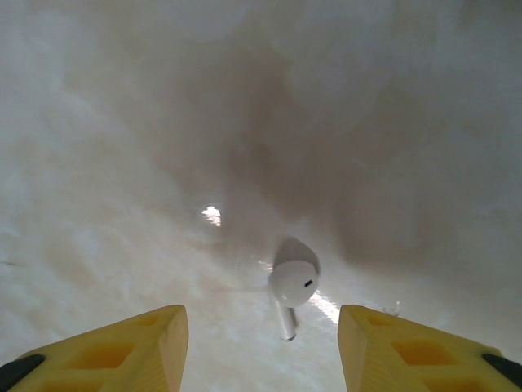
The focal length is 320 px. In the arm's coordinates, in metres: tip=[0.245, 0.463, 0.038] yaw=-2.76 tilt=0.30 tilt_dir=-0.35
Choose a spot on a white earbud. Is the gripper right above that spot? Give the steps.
White earbud: at (294, 279)
Spot straight below the gripper: (277, 283)
Error right in the picture ≈ 0.006 m
Error up in the picture ≈ 0.002 m
Picture right, in the arm's axes = (cos(yaw), sin(yaw)) = (cos(-2.76), sin(-2.76)) = (-0.928, -0.372)
Picture up, in the arm's axes = (-sin(yaw), cos(yaw)) = (0.372, -0.928)
Move = error right × picture right + error up × picture up = 0.006 × (-0.928, -0.372) + 0.002 × (0.372, -0.928) = (-0.005, -0.004) m
Goal = tip + move = (0.245, 0.463) + (-0.005, -0.004) = (0.240, 0.459) m
Length of the move = √((-0.005)² + (-0.004)²) = 0.006 m
Lined up (within 0.02 m)? 0.006 < 0.02, so yes
